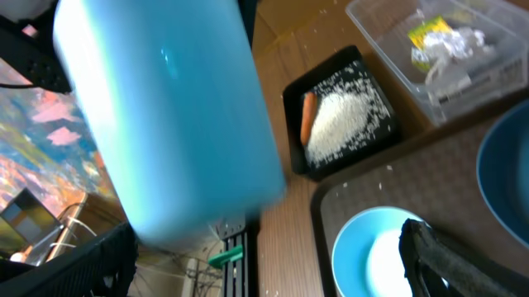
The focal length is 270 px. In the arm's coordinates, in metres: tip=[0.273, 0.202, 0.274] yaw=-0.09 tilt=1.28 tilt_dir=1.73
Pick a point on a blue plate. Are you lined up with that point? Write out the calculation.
Blue plate: at (502, 170)
Spot straight below the gripper: (261, 245)
Gap right in the picture ≈ 0.114 m
Gap up in the picture ≈ 0.138 m
Picture right, in the arm's axes = (cos(yaw), sin(yaw)) = (cos(-0.09), sin(-0.09)) = (0.996, -0.090)
Picture up, in the arm's axes = (-sin(yaw), cos(yaw)) = (0.090, 0.996)
Move = gap right * picture right + gap up * picture up = 0.114 * (0.996, -0.090) + 0.138 * (0.090, 0.996) = (0.126, 0.127) m
New position = tip + move = (0.273, 0.202) + (0.126, 0.127) = (0.399, 0.329) m
Length of the move = sqrt(0.126^2 + 0.127^2) = 0.179 m
Lined up (within 0.02 m)? 0.179 >= 0.02, so no
